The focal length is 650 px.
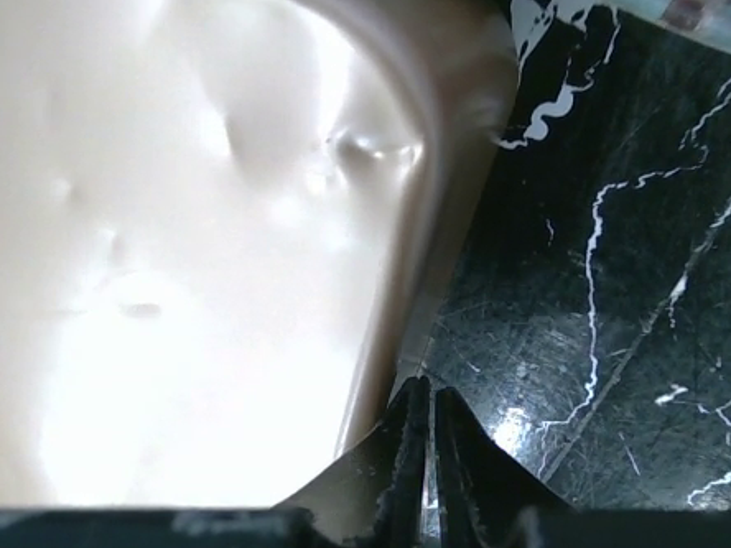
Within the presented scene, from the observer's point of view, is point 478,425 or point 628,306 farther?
point 628,306

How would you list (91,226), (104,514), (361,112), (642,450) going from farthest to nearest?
1. (642,450)
2. (91,226)
3. (361,112)
4. (104,514)

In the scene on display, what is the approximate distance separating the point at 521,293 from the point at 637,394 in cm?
3.9

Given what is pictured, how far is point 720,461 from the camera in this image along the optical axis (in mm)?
153

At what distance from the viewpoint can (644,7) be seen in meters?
0.10

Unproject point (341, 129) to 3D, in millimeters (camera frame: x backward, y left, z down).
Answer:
(-105, 4, -23)

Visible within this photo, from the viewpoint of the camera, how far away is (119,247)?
0.434 feet

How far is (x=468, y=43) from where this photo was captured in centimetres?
11.7

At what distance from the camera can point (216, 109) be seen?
4.39 inches

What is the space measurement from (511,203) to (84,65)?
0.09 m

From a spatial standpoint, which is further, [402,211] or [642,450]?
[642,450]

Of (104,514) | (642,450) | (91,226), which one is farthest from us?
(642,450)

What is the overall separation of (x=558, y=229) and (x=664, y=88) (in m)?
0.04

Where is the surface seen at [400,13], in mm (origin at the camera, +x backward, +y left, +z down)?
(-105, -6, -41)

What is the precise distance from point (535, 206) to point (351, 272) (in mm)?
54

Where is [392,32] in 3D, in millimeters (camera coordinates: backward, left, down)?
(-101, -4, -37)

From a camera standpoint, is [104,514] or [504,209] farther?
[504,209]

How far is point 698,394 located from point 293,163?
111 mm

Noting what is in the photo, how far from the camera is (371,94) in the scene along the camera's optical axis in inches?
3.97

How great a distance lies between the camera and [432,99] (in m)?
0.10

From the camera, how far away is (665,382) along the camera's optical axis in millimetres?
150

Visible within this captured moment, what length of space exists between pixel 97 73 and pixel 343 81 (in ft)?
0.15

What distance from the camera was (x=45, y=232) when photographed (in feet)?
0.45
